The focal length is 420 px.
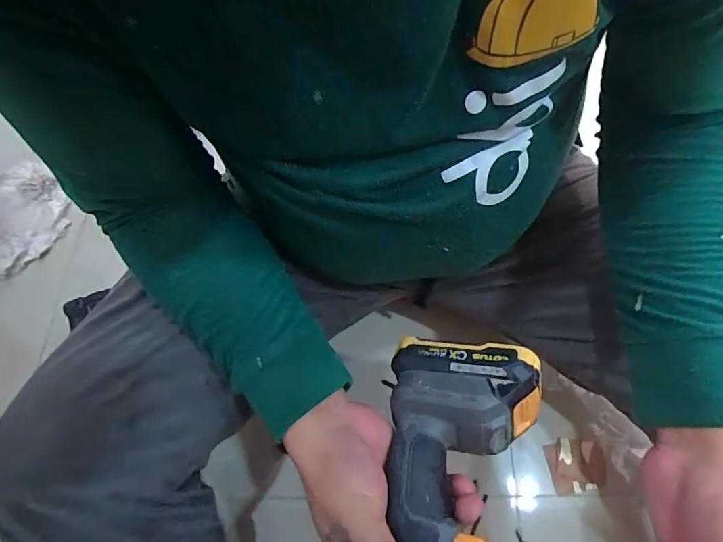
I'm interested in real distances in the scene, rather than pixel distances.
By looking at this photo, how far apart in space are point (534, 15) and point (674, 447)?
0.256 metres

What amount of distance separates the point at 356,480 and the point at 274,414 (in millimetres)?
71

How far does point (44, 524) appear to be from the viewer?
299mm

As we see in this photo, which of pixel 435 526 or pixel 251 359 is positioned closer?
pixel 435 526

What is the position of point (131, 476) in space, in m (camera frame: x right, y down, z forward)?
(-0.172, 0.154, 0.324)

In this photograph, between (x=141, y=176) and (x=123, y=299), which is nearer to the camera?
(x=141, y=176)

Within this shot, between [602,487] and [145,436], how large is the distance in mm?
492

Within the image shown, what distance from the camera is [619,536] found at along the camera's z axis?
46.1cm

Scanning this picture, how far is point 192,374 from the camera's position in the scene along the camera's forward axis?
1.232 feet

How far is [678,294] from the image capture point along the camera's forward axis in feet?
0.870

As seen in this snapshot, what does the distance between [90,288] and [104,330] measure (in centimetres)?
32.9

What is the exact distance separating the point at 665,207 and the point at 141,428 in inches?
16.27

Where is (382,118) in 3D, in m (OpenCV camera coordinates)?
(0.013, -0.095, 0.261)

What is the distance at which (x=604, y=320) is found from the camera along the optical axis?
37.9 cm

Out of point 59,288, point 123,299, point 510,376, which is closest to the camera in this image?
point 510,376

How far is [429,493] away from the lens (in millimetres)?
272

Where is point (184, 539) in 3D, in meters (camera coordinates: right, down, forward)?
(-0.153, 0.233, 0.372)

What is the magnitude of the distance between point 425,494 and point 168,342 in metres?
0.244

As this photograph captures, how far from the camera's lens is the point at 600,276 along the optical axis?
38.7 centimetres

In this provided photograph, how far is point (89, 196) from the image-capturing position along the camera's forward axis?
31.1 cm

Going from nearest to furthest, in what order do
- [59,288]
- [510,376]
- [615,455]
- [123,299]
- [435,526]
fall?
[435,526] < [510,376] < [123,299] < [615,455] < [59,288]

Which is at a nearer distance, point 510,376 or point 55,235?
point 510,376

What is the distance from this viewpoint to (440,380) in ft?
1.020
